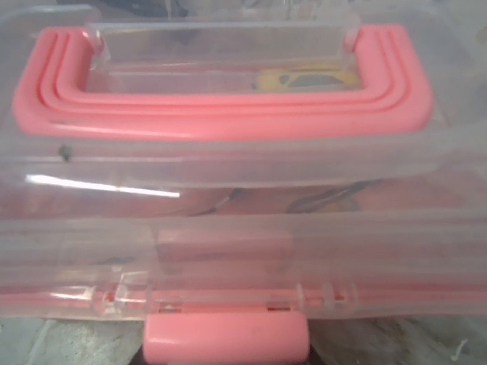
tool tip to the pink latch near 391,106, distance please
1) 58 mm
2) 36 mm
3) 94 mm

3)

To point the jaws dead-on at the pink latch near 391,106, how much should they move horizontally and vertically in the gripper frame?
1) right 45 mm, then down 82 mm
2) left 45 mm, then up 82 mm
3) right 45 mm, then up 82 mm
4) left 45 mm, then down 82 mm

3)

